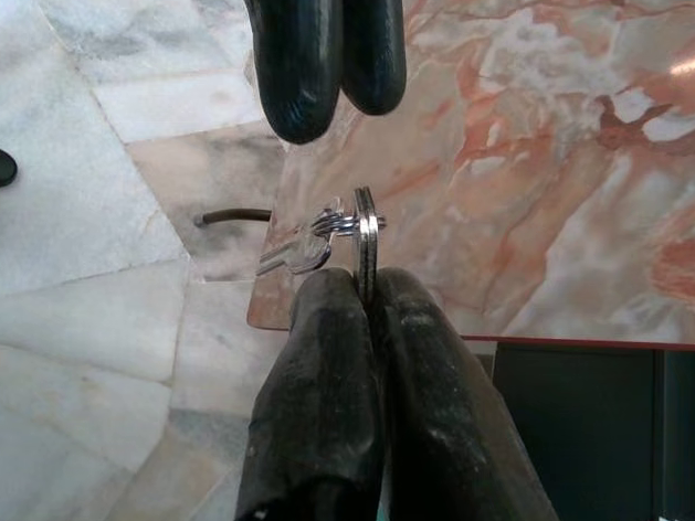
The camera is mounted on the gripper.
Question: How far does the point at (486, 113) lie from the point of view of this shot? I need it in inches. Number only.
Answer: 16.8

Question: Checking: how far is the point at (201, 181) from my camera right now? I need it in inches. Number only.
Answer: 35.4

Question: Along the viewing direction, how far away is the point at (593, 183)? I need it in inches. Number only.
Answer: 12.7

